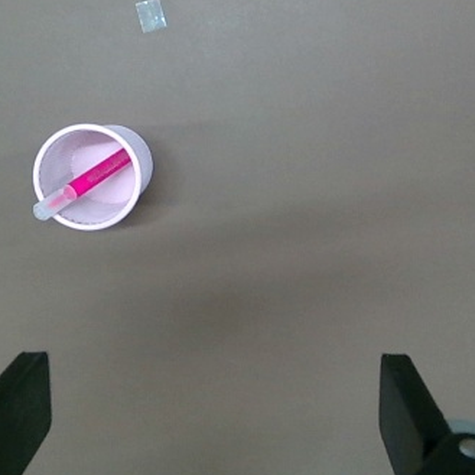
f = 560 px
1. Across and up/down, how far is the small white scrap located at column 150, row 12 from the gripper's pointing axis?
90 mm left, then 167 mm up.
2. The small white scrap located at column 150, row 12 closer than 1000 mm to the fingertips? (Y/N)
Y.
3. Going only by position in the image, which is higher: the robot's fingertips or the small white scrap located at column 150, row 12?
The small white scrap located at column 150, row 12.
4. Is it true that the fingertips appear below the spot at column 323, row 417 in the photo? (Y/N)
N.
